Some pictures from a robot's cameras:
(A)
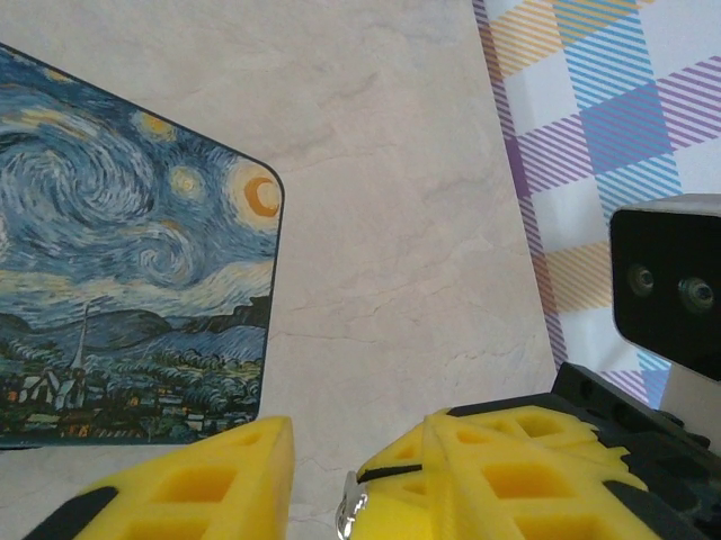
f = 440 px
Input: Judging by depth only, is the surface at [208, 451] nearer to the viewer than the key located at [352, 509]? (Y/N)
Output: Y
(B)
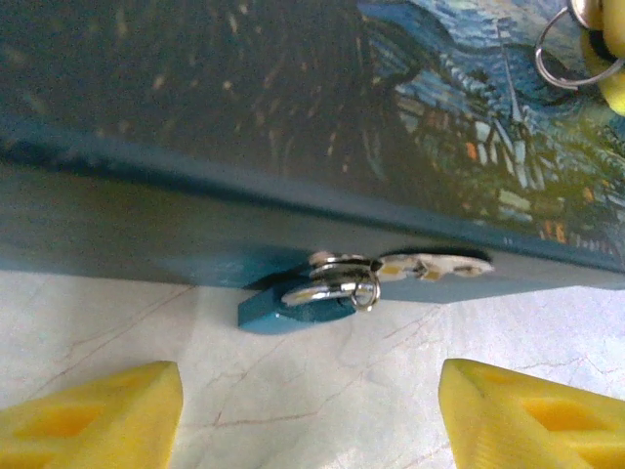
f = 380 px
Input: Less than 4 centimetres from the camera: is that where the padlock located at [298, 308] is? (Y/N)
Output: N
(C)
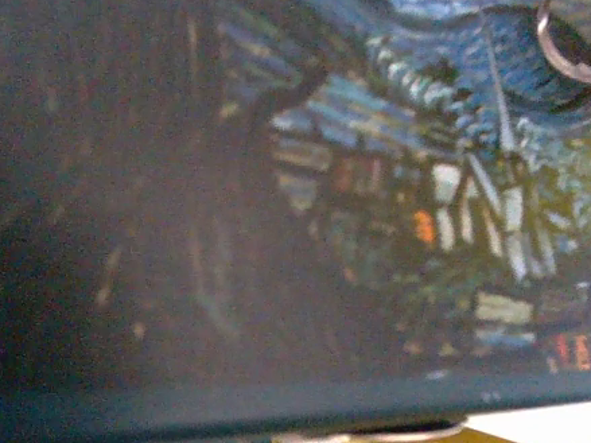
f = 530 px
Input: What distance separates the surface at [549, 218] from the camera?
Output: 5.7 centimetres
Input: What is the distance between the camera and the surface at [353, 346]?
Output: 3.6 centimetres
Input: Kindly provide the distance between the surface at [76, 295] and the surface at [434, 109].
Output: 3.6 centimetres
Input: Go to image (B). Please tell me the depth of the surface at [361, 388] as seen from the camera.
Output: 12.5 centimetres
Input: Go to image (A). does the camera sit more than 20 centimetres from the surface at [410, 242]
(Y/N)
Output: Y
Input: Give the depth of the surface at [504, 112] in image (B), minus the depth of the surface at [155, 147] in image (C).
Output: 3.7 centimetres
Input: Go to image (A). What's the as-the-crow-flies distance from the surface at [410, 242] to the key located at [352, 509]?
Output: 32.0 centimetres
